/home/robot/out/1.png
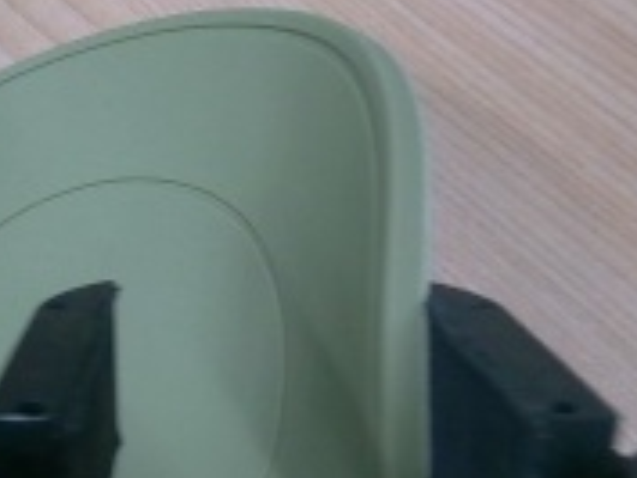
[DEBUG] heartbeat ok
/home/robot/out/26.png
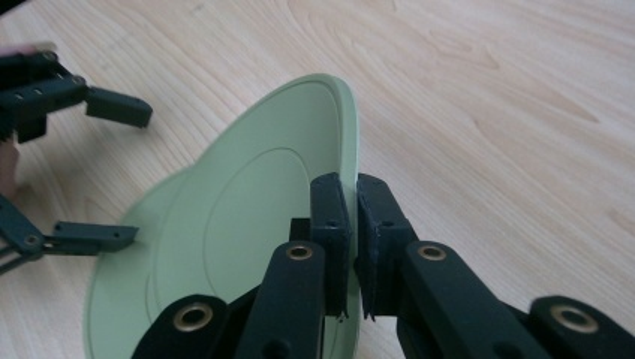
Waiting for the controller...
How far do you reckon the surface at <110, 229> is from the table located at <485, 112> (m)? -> It's about 0.248 m.
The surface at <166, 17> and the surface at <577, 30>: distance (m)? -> Straight line: 0.351 m.
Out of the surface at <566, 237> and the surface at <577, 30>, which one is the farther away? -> The surface at <577, 30> is deeper.
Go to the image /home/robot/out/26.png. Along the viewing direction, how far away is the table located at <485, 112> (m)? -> Around 0.223 m.
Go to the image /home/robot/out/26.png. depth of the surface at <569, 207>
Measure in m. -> The camera is 0.189 m from the surface at <569, 207>.
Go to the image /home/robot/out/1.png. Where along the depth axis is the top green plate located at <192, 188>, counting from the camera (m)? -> Roughly 0.161 m.
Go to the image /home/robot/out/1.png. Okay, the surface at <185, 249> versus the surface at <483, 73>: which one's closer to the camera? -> Should be the surface at <185, 249>.
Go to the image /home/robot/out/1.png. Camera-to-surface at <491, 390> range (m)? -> Somewhere near 0.080 m.
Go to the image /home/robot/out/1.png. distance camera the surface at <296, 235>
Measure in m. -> The camera is 0.143 m from the surface at <296, 235>.
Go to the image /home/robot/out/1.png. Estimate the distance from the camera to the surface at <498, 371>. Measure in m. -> Around 0.082 m.
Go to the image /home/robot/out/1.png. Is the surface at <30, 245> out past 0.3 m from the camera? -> No
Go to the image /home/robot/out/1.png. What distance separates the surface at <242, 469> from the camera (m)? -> About 0.126 m from the camera.
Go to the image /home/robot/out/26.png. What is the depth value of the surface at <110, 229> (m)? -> Its depth is about 0.182 m.
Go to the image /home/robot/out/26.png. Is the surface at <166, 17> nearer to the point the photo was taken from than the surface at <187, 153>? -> No
